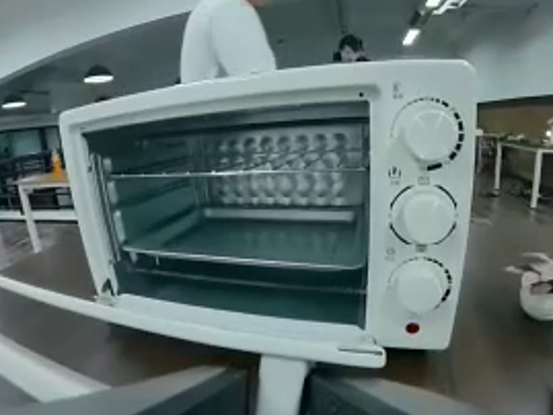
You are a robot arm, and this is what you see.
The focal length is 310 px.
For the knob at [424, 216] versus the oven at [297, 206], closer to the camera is the knob.
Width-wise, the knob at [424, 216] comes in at five centimetres.
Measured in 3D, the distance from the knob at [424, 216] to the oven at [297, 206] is thirty-two centimetres.
